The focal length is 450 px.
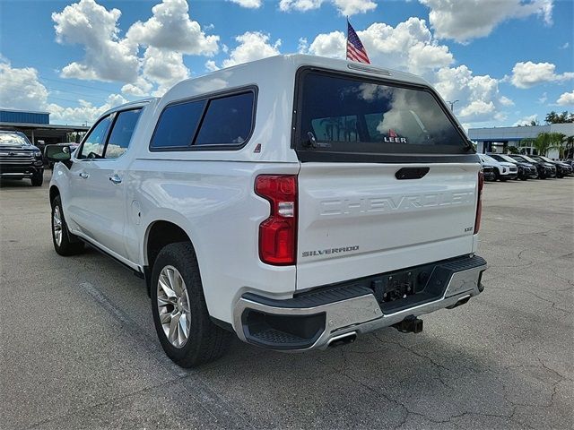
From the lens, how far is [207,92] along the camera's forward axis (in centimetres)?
322

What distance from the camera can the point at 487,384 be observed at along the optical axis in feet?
10.1

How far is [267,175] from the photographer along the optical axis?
2404mm

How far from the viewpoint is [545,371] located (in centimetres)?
330

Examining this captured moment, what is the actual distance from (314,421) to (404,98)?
7.65 ft

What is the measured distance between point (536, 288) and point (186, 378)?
4.22m

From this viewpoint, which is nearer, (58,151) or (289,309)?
(289,309)

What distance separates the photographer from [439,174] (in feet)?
10.2

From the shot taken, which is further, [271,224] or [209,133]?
[209,133]

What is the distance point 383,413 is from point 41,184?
58.7 feet

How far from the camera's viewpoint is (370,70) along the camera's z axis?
313 cm

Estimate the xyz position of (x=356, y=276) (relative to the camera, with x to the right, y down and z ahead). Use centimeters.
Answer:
(42, 37, 271)

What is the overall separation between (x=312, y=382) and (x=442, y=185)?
5.29 ft

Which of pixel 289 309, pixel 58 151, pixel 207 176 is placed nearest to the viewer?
pixel 289 309

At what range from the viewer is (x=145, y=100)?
4133mm

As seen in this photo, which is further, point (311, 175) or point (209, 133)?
point (209, 133)

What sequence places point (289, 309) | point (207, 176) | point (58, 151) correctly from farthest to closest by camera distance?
point (58, 151) → point (207, 176) → point (289, 309)

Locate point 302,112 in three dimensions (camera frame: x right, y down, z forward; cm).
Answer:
(9, -59, 260)

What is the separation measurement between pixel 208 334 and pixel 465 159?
2.22 meters

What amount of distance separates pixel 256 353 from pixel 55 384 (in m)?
1.37

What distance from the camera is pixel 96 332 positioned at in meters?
3.74

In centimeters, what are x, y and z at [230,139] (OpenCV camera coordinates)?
(-35, -48, 285)

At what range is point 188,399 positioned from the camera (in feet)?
9.18
